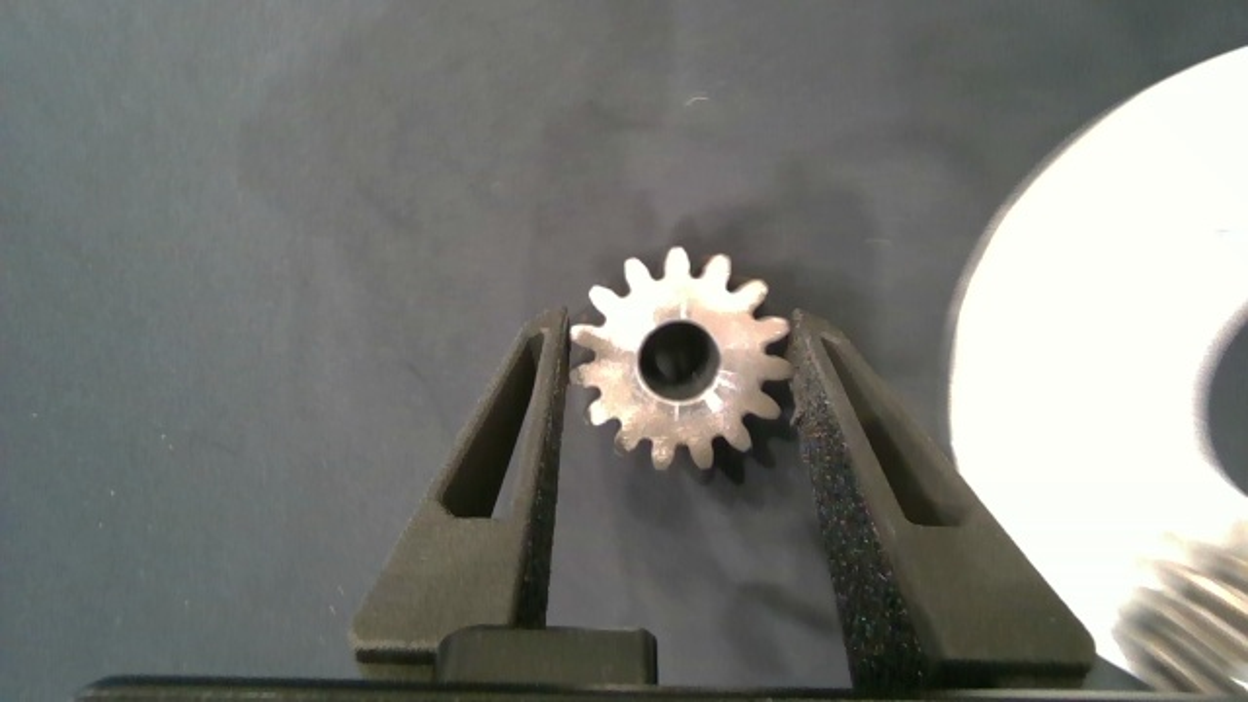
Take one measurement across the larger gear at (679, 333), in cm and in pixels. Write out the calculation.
Real size ≈ 4.1 cm
Endpoints: (676, 248), (685, 445)
Size in the image = sqrt((685 - 676)^2 + (445 - 248)^2) = 197 px
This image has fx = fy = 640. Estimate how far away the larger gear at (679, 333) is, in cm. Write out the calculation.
Depth = focal length * real size / size in the image = 640 * 4.1 / 197 = 13.3 cm
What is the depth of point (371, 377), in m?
0.160
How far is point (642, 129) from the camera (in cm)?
14.6
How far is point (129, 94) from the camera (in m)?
0.160
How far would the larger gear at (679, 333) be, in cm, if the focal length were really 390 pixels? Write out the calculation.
Depth = focal length * real size / size in the image = 390 * 4.1 / 197 = 8.1 cm
